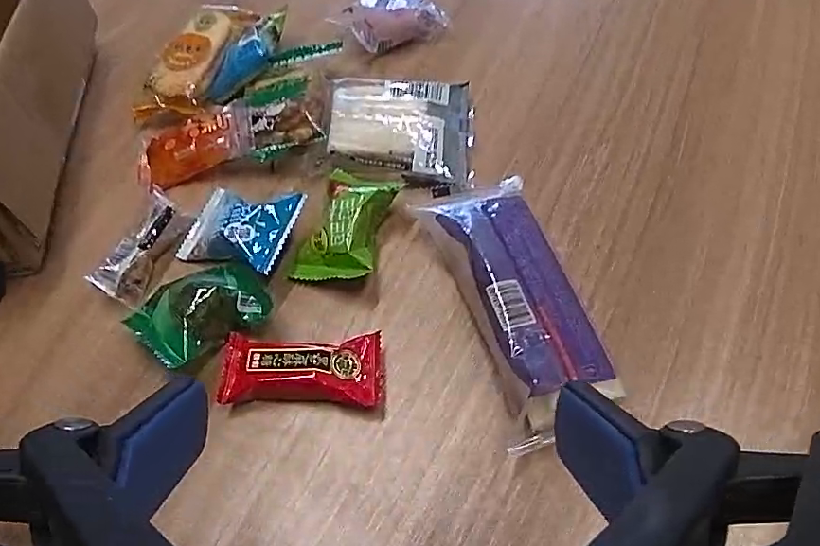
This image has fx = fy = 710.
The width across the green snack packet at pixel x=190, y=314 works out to 4cm.
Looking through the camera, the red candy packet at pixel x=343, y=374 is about 30cm away.
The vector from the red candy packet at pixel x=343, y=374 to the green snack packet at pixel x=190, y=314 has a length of 7cm.
